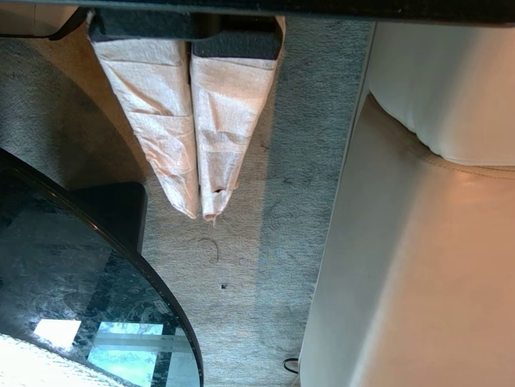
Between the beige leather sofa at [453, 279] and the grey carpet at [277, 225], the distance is 524 millimetres.
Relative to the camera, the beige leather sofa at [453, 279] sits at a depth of 429 millimetres.
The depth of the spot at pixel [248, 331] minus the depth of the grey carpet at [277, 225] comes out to 244 millimetres.
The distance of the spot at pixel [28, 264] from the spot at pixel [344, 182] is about 469 millimetres.
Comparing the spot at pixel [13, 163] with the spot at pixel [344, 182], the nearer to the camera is the spot at pixel [13, 163].
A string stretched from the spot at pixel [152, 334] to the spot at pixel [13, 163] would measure 277 millimetres.
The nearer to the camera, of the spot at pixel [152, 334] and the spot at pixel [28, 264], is the spot at pixel [28, 264].
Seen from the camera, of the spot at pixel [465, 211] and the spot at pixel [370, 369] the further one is the spot at pixel [370, 369].
